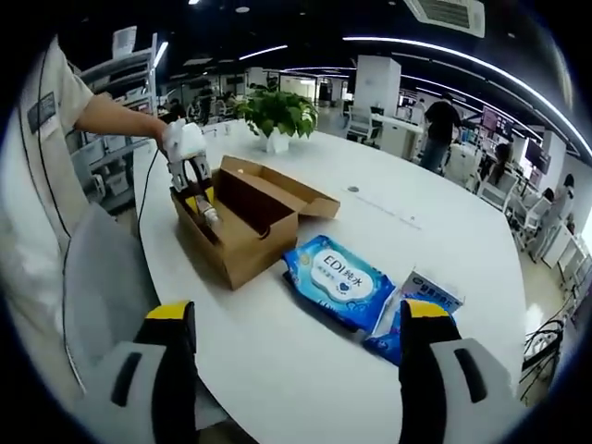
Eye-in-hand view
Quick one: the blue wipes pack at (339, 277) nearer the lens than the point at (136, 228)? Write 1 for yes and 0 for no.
1
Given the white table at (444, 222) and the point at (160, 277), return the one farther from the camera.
the white table at (444, 222)
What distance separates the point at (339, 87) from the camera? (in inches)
about 197.5 inches
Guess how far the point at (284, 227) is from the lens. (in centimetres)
about 32.8 centimetres
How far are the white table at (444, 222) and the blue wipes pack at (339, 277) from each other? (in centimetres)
about 45.1 centimetres
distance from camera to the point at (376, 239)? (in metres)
about 0.421 metres
